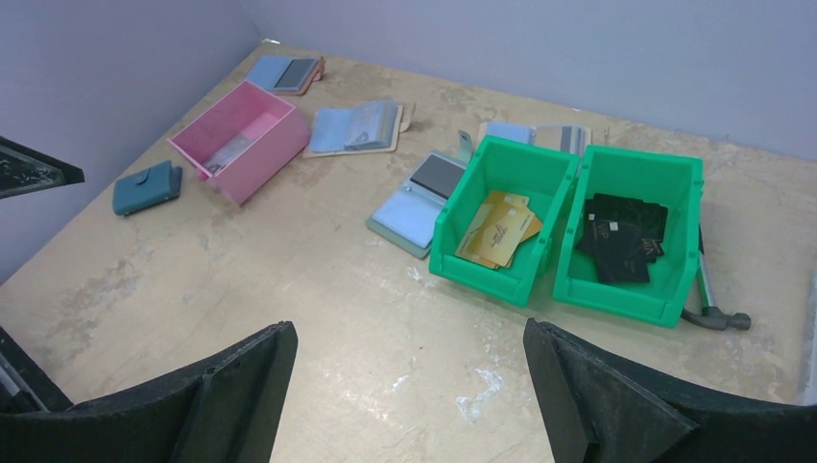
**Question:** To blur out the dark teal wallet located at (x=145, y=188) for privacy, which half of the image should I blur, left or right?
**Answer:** Left

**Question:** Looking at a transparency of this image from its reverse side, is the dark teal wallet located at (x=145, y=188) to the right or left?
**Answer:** Right

